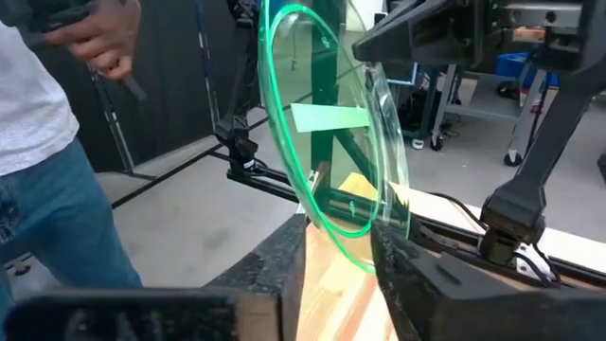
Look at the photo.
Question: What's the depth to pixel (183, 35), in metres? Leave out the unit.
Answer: 2.566

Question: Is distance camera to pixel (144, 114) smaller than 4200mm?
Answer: yes

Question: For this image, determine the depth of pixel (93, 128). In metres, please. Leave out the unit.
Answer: 2.284

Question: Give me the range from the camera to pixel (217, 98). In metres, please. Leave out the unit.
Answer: 3.055

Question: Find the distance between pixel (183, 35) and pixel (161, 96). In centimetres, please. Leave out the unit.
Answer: 54.1

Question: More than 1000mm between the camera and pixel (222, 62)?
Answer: yes

